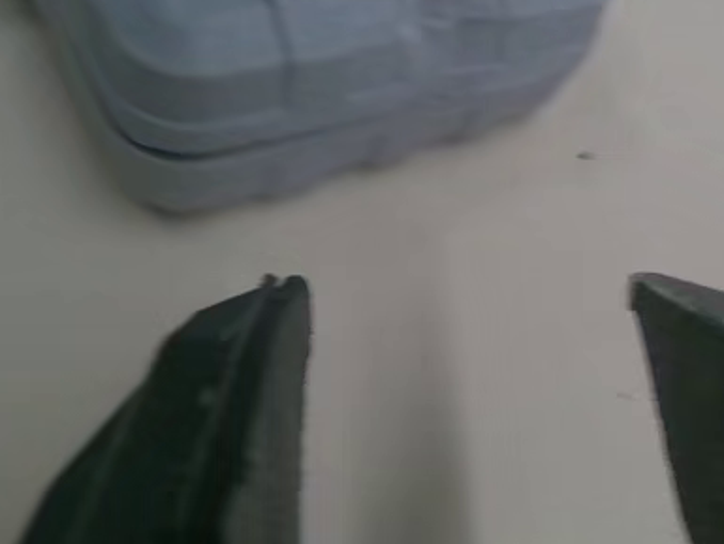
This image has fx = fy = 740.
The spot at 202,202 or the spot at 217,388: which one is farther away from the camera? the spot at 202,202
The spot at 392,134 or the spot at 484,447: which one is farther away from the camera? the spot at 392,134
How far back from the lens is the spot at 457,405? about 12.4 cm
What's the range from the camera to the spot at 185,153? about 12.3 cm
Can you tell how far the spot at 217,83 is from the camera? about 11.4 cm
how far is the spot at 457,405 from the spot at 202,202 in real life about 5.6 cm
